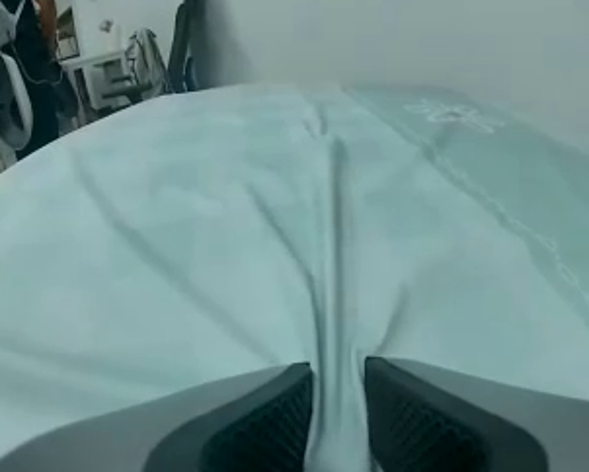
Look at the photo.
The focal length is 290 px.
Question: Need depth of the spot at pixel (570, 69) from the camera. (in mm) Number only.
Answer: 507

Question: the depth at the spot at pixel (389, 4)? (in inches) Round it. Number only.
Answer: 30

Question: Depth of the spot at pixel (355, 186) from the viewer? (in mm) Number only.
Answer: 214

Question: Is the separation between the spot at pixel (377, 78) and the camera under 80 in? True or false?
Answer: True

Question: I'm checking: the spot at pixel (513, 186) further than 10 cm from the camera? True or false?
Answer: True

